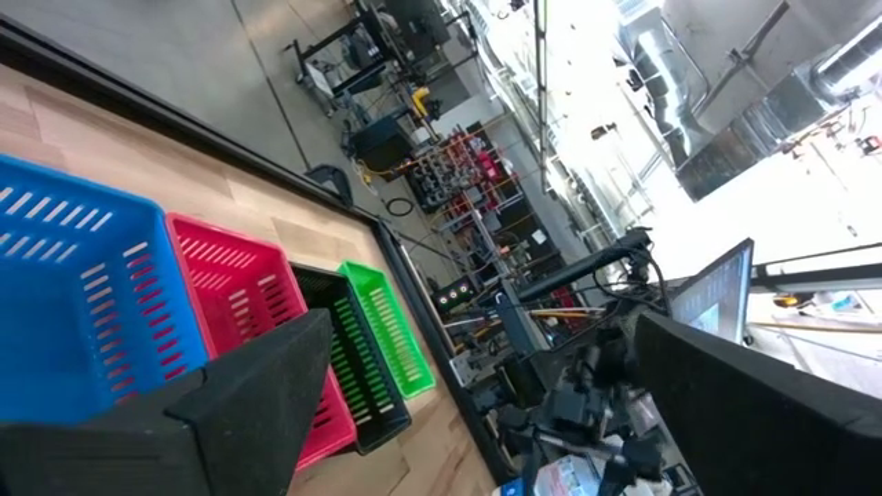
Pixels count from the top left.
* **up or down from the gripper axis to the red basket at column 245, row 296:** Down.
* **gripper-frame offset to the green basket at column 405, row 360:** Left 2.2 inches, down 9.4 inches, forward 13.7 inches.
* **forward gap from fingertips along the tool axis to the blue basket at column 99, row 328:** 4.3 inches.
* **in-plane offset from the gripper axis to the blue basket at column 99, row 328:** Left 7.6 inches, down 2.5 inches.
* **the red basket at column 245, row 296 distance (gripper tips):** 11.1 inches.
